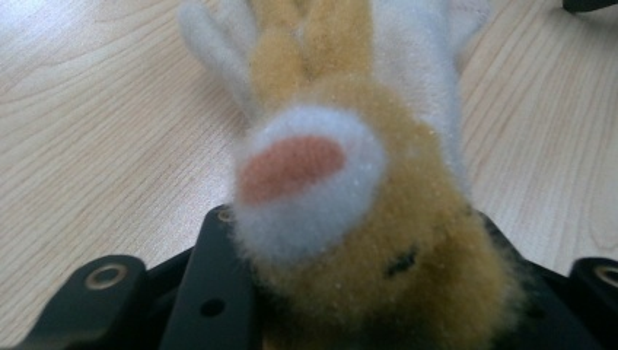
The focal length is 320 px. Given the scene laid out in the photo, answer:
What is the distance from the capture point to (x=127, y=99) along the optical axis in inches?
5.25

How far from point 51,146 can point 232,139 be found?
7.2 centimetres

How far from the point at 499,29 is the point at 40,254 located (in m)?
0.224

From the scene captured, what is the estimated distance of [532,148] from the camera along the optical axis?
14.1 cm

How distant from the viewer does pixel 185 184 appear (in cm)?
12.4

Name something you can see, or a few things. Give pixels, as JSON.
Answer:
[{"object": "plush toy", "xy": [328, 191]}]

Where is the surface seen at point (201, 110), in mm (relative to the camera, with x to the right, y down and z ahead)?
(-45, -28, 134)

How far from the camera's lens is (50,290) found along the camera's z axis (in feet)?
0.363

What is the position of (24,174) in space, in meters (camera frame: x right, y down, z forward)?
(-0.110, 0.000, 0.121)

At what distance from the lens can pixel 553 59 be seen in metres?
0.156

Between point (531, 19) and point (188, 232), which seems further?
point (531, 19)

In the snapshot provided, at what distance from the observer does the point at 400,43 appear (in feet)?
0.317

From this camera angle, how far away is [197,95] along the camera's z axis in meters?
0.136

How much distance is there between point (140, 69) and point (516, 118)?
0.560ft

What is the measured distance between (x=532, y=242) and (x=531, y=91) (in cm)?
7.2

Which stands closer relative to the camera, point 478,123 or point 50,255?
point 50,255

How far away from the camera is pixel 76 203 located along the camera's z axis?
0.120 m

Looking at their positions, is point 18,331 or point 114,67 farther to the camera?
point 114,67
